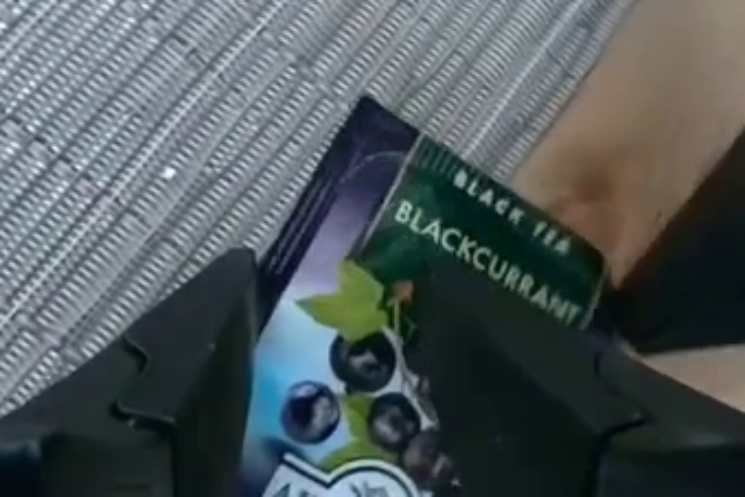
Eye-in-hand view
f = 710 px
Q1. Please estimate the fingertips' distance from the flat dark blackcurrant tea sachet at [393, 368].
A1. 1.3 centimeters

